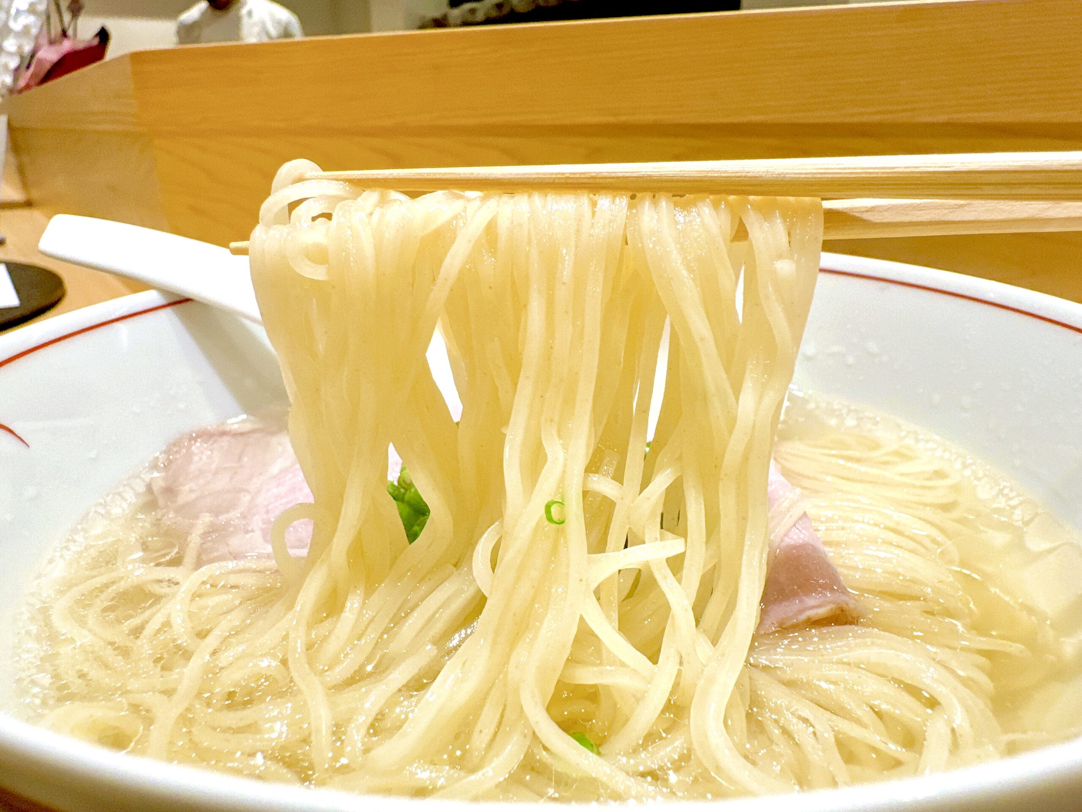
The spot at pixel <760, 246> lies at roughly 13 centimeters from the camera.
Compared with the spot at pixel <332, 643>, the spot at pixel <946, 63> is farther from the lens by 7 centimeters.
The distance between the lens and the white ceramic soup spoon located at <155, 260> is 21 centimeters.
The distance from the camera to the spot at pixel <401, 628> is 14 centimeters.
